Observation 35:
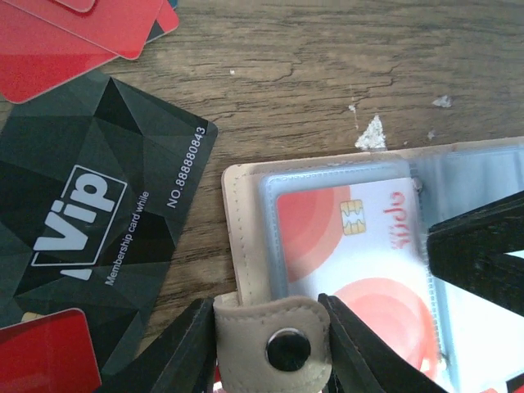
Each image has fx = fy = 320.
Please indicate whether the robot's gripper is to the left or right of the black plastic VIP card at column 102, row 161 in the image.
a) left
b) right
b
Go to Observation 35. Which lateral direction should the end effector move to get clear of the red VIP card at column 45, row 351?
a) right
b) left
a
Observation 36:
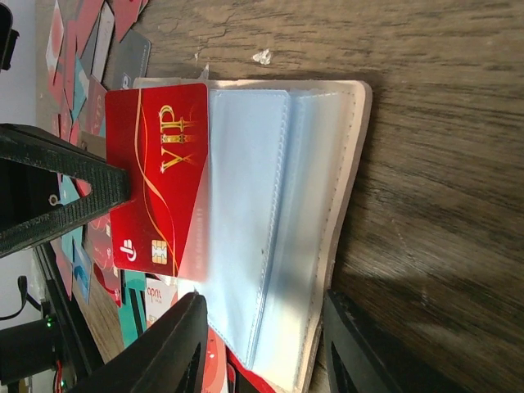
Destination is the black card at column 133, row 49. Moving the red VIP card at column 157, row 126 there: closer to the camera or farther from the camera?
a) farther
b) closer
a
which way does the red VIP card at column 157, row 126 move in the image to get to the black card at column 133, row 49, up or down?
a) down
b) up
b
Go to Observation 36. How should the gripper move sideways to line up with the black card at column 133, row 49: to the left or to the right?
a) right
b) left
b
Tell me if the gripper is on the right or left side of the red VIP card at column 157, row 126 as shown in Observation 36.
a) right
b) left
a
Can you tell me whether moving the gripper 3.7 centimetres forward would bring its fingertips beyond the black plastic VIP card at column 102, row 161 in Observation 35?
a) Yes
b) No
a
